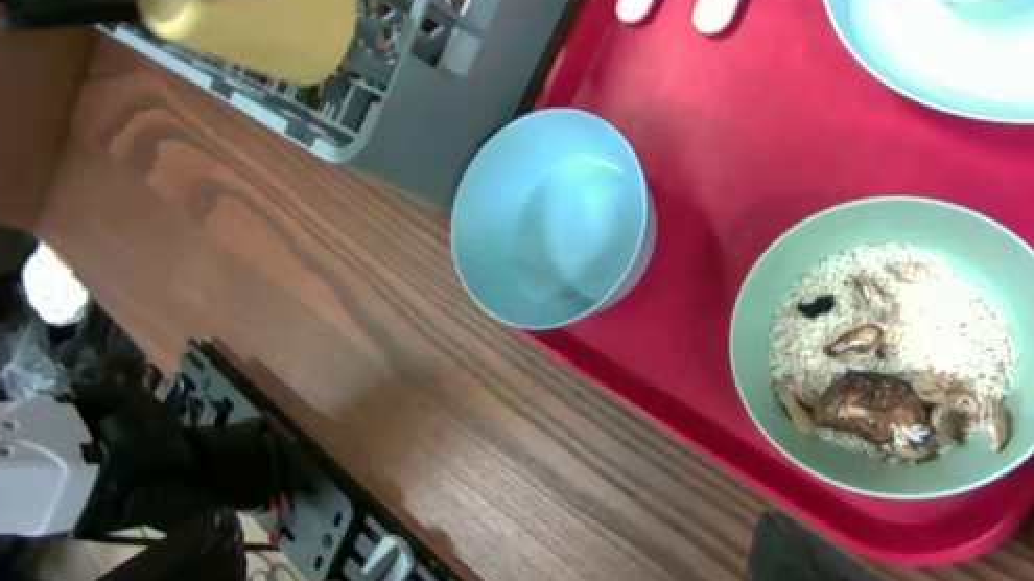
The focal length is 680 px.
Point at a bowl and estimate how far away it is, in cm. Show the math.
Location: (926, 222)
Edge pixels: (904, 197), (904, 498)
Size in pixels = 498 - 197 = 301 px
Actual size ≈ 12.1 cm
Depth = focal length · actual size / size in pixels = 680 · 12.1 / 301 = 27.3 cm
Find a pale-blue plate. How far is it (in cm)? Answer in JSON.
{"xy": [995, 61], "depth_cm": 29.1}
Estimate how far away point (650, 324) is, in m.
0.367
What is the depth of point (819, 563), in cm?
7.5
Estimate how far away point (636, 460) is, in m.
0.365
